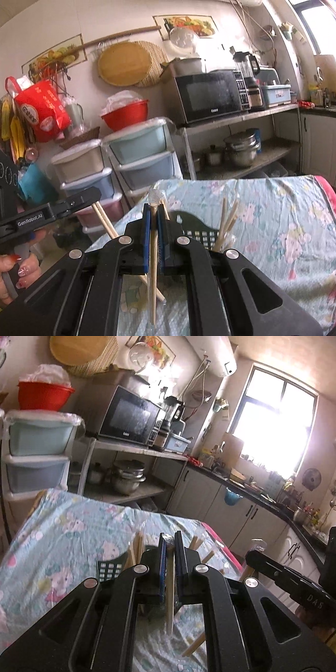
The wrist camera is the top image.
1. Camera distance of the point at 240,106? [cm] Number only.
84.4
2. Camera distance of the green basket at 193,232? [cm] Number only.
27.7
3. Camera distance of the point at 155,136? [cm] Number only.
79.2
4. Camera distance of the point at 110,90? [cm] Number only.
94.7
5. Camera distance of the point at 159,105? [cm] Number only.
105.8
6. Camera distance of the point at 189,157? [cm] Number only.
80.9
